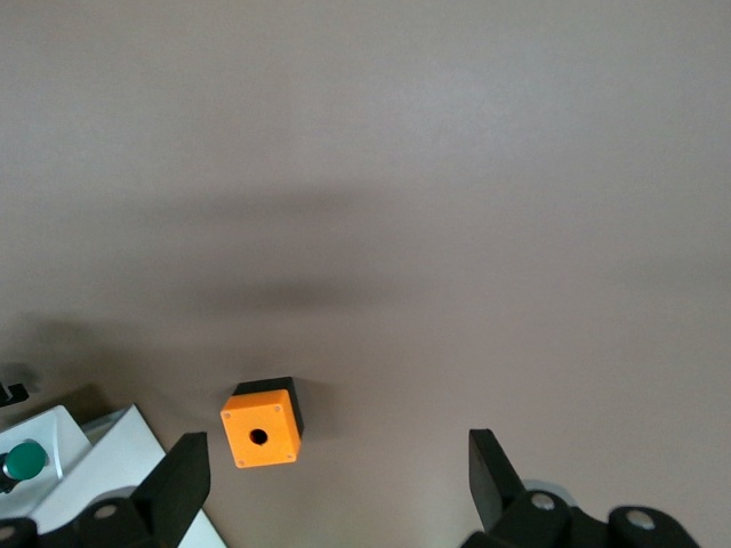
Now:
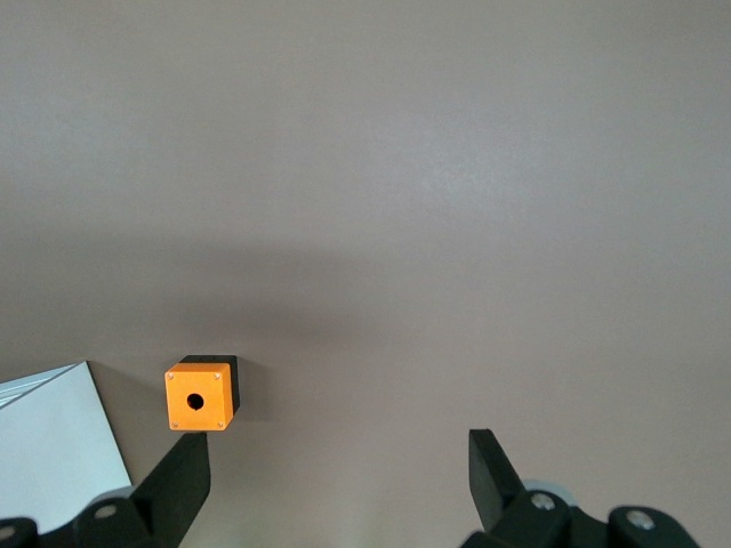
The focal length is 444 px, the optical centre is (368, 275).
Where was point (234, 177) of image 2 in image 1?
[254, 183]
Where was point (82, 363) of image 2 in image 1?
[132, 407]
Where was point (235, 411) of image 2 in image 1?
[301, 436]
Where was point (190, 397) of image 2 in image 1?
[252, 434]
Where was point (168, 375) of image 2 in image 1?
[224, 413]
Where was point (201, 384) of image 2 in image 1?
[262, 418]
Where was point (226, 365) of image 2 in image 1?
[284, 392]
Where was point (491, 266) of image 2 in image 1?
[566, 238]
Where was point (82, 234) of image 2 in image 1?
[101, 274]
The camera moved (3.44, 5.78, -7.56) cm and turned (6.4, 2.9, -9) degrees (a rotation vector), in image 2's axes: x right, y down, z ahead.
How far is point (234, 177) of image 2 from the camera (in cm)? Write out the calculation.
In image 1: (254, 183)
Lens distortion: small
With the camera's turn undone = (254, 183) rotated by (-6.4, -2.9, 9) degrees = (244, 214)
Disparity in y = 214 - 177 = 37 px
Pixels from centre = 214 - 275 = -61 px
Depth = (focal length * move down - pixels from centre * move ahead) / disparity = (444 * 5.78 - (-61) * (-7.56)) / 37 = (2566.32 - 461.16) / 37 = 2105.16 / 37 = 56.9 cm
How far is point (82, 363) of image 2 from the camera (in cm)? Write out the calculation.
In image 1: (132, 407)
Lens distortion: small
With the camera's turn undone = (132, 407) rotated by (-6.4, -2.9, 9) degrees = (70, 424)
Disparity in y = 424 - 363 = 61 px
Pixels from centre = 424 - 275 = 149 px
Depth = (focal length * move down - pixels from centre * move ahead) / disparity = (444 * 5.78 - 149 * (-7.56)) / 61 = (2566.32 - (-1126.44)) / 61 = 3692.76 / 61 = 60.5 cm
